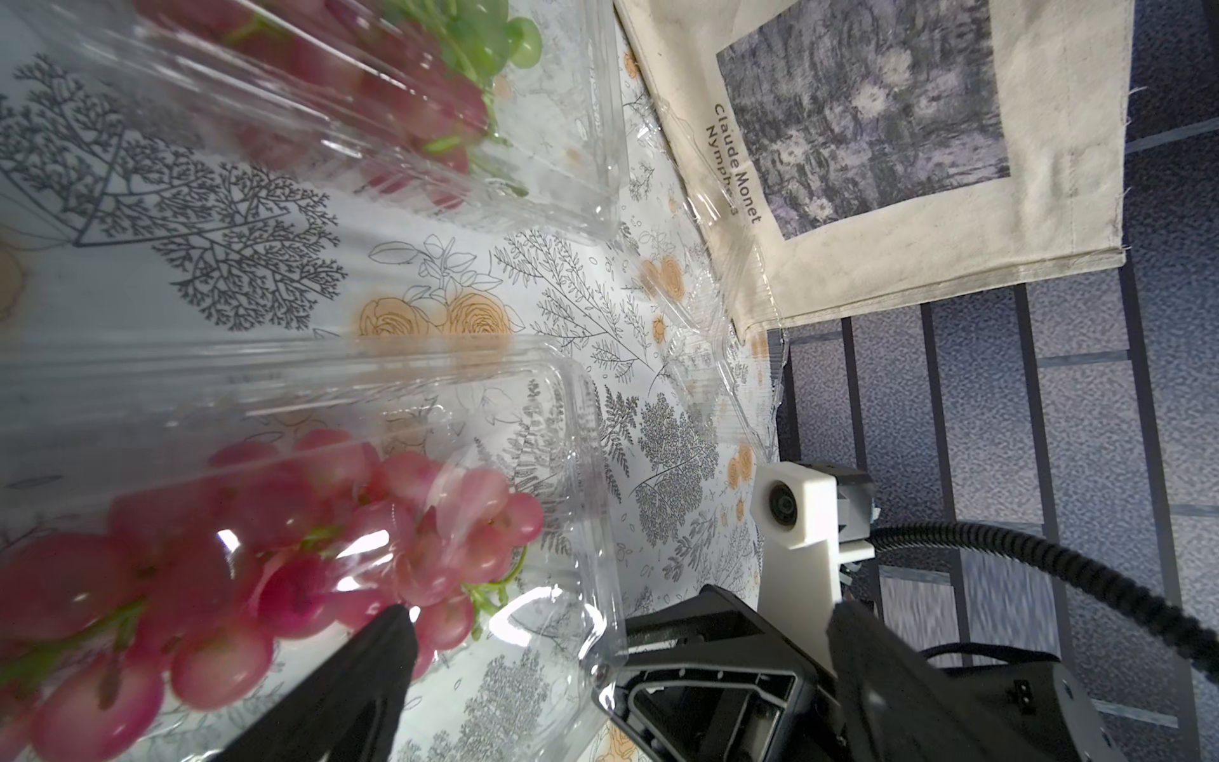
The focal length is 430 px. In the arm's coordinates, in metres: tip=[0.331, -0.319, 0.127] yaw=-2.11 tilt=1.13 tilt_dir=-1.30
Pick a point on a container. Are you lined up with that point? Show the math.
Container: pixel (298, 432)
Where the gripper would land if it went straight down: (371, 573)
Gap right in the picture ≈ -0.030 m
Gap up in the picture ≈ 0.044 m
Picture right, in the arm's axes = (cos(yaw), sin(yaw)) = (cos(-2.11), sin(-2.11)) = (-0.513, -0.858)
Picture up, in the arm's axes = (-sin(yaw), cos(yaw)) = (0.858, -0.513)
Move = gap right × picture right + gap up × picture up = -0.030 × (-0.513, -0.858) + 0.044 × (0.858, -0.513) = (0.053, 0.003) m
New position = tip + move = (0.331, -0.319) + (0.053, 0.003) = (0.384, -0.316) m
Length of the move = √(0.053² + 0.003²) = 0.053 m
Lined up (within 0.02 m)? 0.053 ≥ 0.02, so no
